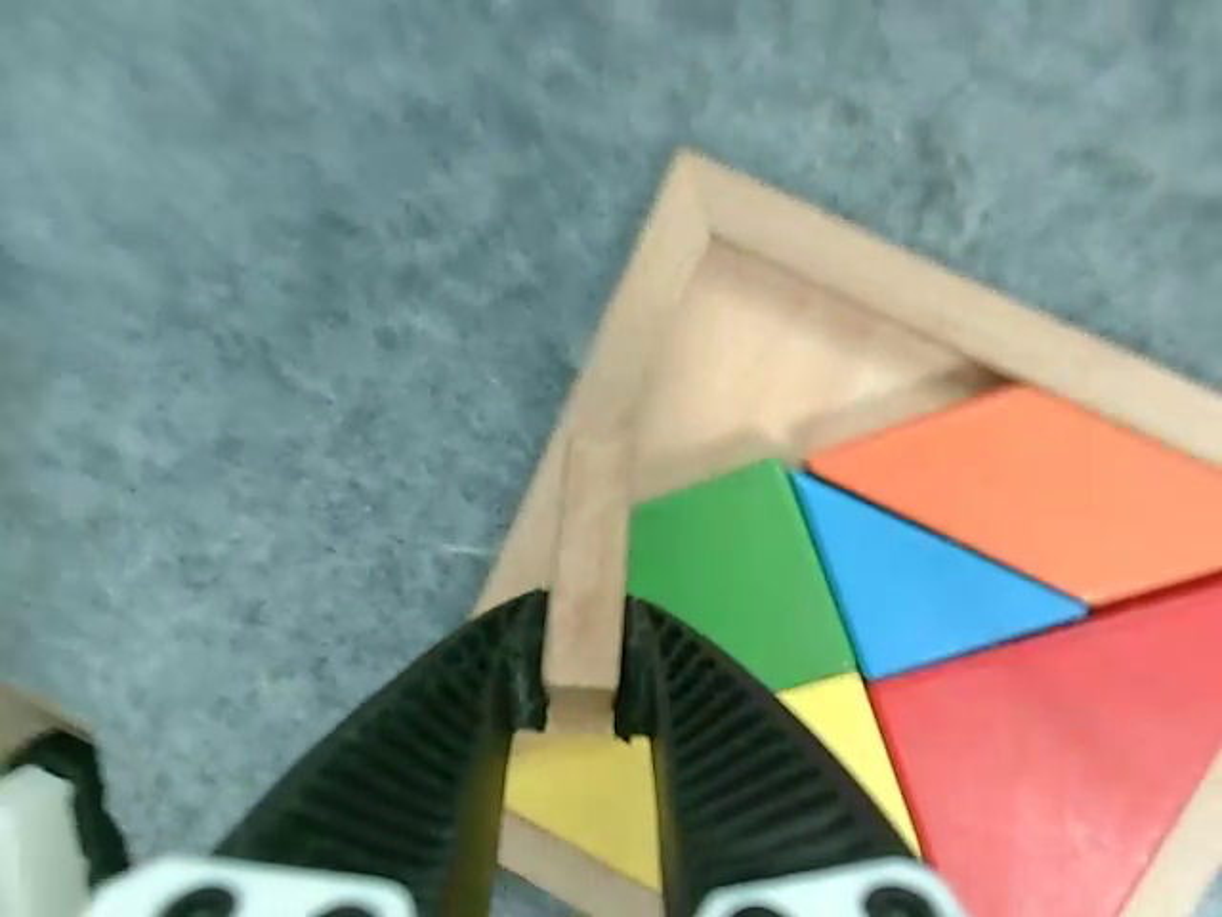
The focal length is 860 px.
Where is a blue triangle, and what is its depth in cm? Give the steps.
Position in the image: (917, 583)
Edge pixels: (877, 678), (942, 538)
Span in the image = sqrt((942 - 877)**2 + (678 - 538)**2) = 154 px
Real span ~ 2.4 cm
Depth = focal length * real span / span in the image = 860 * 2.4 / 154 = 13.4 cm
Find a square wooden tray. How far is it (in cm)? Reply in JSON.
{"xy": [659, 251], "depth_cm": 13.7}
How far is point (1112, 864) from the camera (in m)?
0.130
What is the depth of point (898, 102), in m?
0.136
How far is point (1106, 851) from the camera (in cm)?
13.0
